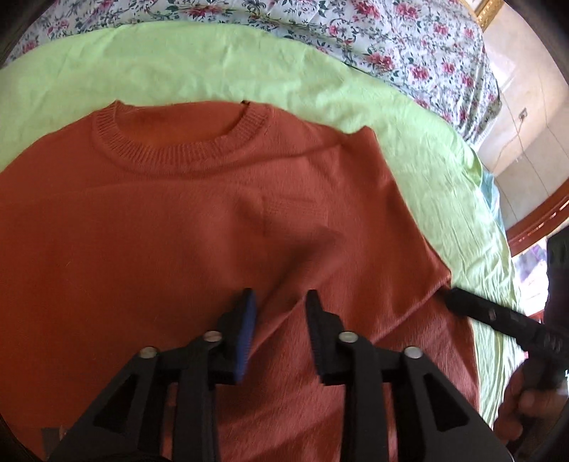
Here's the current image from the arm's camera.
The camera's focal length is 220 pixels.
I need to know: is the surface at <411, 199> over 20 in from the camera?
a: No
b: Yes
a
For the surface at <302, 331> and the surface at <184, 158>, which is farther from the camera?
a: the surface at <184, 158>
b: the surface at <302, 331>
a
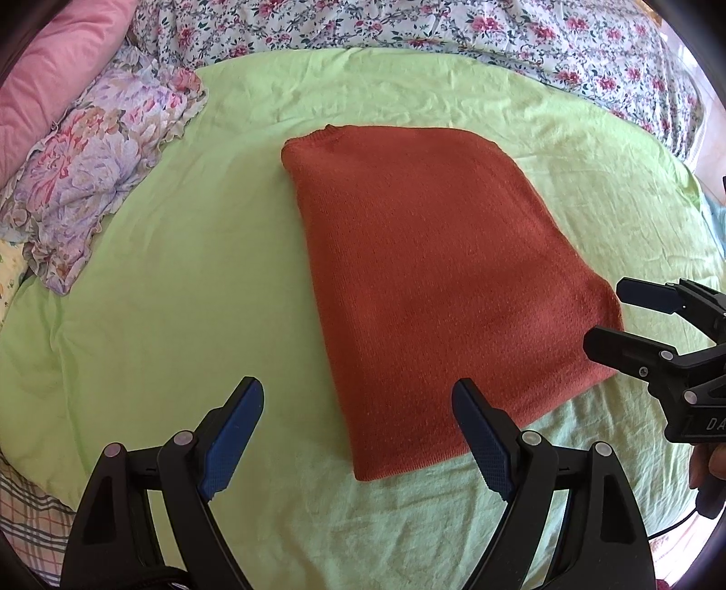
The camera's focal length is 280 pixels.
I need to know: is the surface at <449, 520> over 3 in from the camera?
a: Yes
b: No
a
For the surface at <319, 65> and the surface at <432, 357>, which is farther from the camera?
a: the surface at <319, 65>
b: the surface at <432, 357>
a
